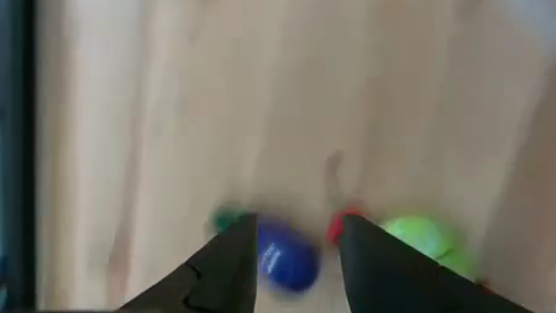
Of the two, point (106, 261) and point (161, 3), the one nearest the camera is point (161, 3).
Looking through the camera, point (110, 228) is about thirty-three centimetres away.
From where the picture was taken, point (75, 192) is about thirty-four centimetres away.
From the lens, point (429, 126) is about twenty-two centimetres away.
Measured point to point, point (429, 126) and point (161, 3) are nineteen centimetres apart.
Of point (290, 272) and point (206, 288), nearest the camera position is point (206, 288).
